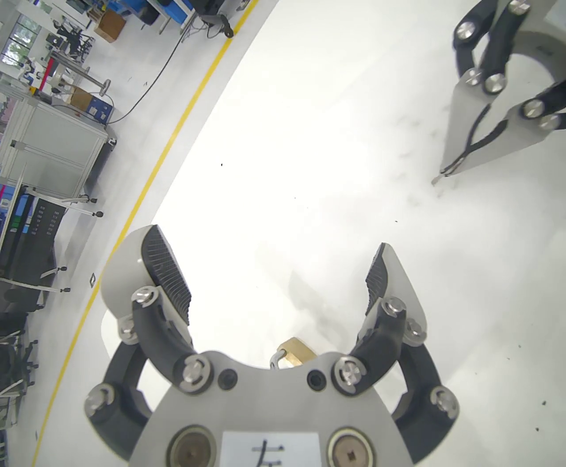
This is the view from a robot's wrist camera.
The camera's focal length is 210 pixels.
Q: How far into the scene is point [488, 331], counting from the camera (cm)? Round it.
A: It's roughly 15 cm from the lens.
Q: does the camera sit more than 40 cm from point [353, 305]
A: no
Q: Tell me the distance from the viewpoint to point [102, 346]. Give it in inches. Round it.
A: Around 72 in.
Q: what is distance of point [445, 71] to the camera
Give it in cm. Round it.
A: The camera is 19 cm from point [445, 71].
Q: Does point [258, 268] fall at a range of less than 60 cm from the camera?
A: yes
